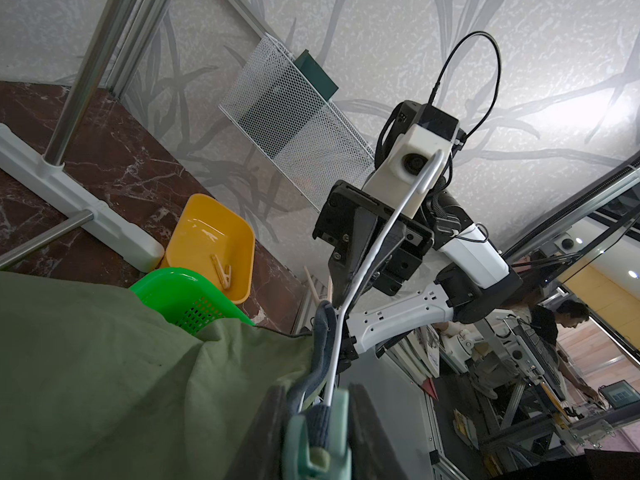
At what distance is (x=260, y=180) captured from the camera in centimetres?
80.0

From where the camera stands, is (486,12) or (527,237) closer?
(486,12)

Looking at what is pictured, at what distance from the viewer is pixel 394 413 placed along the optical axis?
757 mm

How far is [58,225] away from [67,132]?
122mm

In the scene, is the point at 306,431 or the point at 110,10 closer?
the point at 306,431

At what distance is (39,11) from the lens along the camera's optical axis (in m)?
0.502

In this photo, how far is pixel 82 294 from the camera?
29.3cm

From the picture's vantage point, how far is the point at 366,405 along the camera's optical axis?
83mm

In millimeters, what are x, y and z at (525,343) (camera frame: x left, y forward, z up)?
(-455, 627, -215)

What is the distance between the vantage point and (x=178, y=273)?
0.405 m

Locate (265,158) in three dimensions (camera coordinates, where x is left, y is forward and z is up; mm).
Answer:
(153, 775, 209)

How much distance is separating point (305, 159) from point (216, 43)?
34.9 centimetres

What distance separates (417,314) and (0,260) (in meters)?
0.595

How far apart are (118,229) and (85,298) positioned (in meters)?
0.186

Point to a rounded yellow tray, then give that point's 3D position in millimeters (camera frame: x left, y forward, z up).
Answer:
(196, 216), at (278, 630, 50)

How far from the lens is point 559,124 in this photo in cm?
64.4

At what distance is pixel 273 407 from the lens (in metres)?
0.080

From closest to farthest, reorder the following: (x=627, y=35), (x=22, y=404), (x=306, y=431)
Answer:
1. (x=306, y=431)
2. (x=22, y=404)
3. (x=627, y=35)
